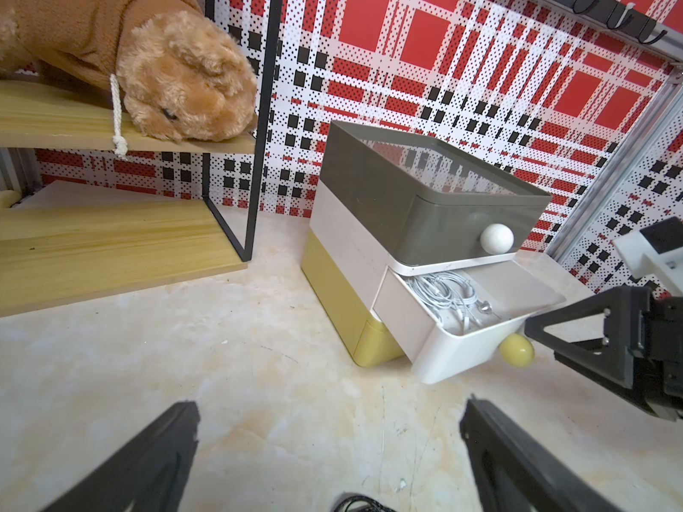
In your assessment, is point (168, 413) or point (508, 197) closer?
point (168, 413)

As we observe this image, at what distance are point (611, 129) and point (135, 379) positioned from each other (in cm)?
98.7

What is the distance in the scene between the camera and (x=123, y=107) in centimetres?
28.0

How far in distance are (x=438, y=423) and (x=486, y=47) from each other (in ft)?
1.941

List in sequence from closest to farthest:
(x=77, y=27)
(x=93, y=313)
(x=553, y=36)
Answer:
(x=77, y=27), (x=93, y=313), (x=553, y=36)

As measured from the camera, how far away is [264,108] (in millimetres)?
320

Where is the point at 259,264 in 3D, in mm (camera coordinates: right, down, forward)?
(-130, 13, 448)

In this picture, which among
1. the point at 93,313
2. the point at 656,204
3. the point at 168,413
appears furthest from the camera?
the point at 656,204

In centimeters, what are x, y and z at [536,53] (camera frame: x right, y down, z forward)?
(36.8, -36.0, 55.7)

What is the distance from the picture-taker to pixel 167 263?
1.248 feet

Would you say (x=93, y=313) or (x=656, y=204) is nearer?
(x=93, y=313)

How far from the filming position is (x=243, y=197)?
23.76 inches

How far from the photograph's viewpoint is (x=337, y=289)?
371 millimetres

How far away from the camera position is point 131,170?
20.25 inches

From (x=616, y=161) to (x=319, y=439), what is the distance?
2.946 ft

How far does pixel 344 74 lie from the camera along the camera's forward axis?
0.512 m

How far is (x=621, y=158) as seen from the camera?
712mm

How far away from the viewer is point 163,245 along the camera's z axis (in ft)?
1.332

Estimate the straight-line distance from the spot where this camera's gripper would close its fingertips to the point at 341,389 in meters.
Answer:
0.241

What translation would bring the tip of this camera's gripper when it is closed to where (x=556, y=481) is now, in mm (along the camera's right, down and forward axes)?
(50, -4, -31)

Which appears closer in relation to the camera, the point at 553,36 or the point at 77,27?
the point at 77,27

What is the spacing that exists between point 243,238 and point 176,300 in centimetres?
16.7

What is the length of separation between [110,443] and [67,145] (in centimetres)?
23.7

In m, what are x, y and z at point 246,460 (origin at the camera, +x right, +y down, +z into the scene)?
(-0.082, 0.163, 0.243)

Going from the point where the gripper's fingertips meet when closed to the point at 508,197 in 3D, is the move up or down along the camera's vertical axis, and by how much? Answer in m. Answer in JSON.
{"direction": "up", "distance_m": 0.102}

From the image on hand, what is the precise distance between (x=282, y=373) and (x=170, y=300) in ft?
0.549

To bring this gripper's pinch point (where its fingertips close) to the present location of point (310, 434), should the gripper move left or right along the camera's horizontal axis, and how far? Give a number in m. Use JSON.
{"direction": "left", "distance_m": 0.026}
